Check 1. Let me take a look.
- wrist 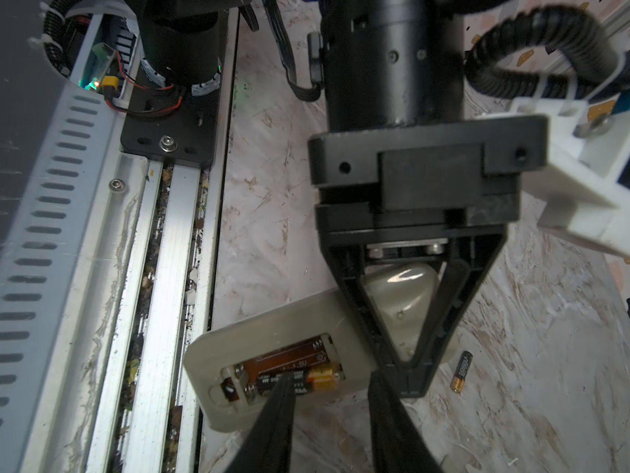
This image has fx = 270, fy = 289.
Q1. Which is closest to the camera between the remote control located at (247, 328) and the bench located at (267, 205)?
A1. the remote control

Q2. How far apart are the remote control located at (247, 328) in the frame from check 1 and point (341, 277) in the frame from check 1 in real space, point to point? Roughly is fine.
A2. 6 centimetres

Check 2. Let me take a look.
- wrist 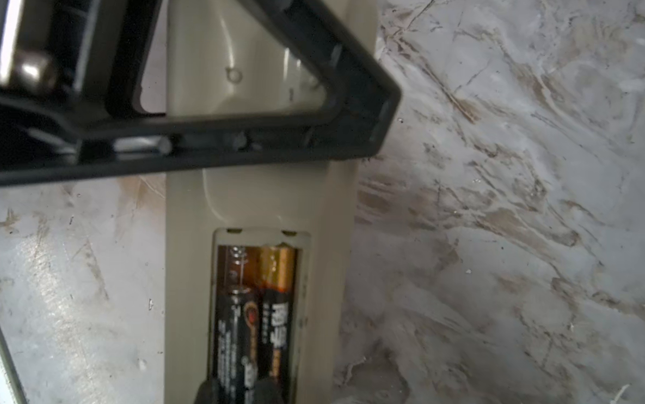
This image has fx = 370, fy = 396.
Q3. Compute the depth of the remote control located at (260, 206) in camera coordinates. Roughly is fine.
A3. 9 centimetres

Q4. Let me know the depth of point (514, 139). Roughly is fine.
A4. 30 centimetres

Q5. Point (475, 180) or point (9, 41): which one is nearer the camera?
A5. point (9, 41)

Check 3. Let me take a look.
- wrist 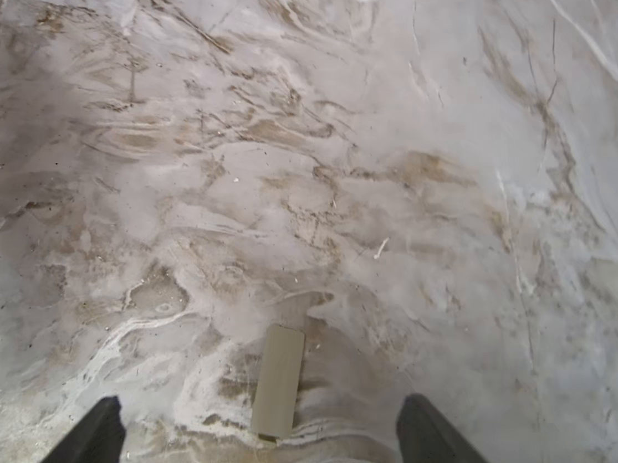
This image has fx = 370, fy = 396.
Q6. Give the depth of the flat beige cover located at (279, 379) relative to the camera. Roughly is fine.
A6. 23 centimetres

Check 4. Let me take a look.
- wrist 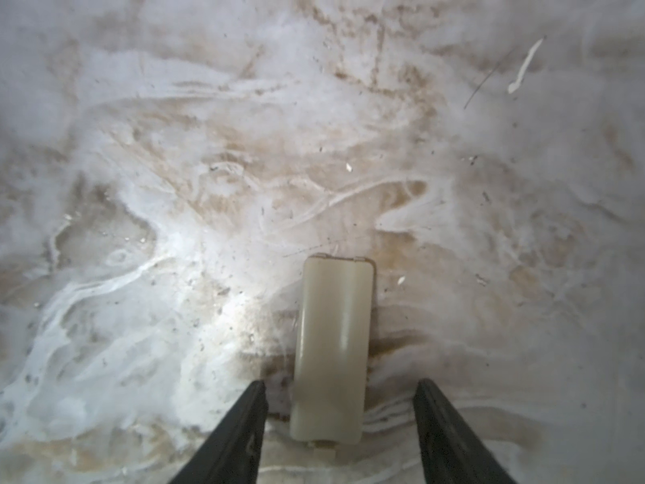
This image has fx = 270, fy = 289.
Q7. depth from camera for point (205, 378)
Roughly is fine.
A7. 10 centimetres

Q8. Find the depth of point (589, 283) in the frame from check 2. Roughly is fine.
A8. 29 centimetres

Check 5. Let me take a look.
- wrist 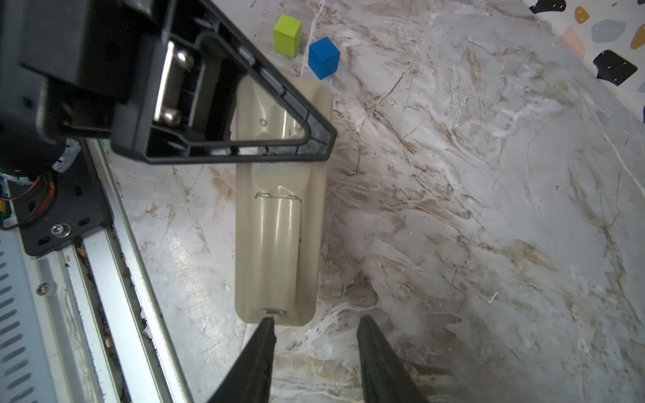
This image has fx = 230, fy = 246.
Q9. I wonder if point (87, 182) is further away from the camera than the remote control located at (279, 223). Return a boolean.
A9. true

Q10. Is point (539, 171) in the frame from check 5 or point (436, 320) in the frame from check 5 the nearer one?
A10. point (436, 320) in the frame from check 5

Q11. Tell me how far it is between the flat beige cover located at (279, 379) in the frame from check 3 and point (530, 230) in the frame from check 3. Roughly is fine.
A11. 21 centimetres

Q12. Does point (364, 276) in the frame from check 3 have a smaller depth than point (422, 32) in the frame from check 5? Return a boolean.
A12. true

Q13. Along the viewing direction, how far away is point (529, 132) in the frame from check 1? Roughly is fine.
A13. 6 centimetres

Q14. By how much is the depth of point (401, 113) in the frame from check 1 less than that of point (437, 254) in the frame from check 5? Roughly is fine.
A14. 18 centimetres

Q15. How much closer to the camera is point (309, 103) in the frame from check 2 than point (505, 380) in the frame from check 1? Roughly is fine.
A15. 22 centimetres

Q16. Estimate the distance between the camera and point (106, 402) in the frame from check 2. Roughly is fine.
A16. 19 centimetres

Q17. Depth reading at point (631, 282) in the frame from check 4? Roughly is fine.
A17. 9 centimetres

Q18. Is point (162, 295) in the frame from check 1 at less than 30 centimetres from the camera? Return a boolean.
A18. true

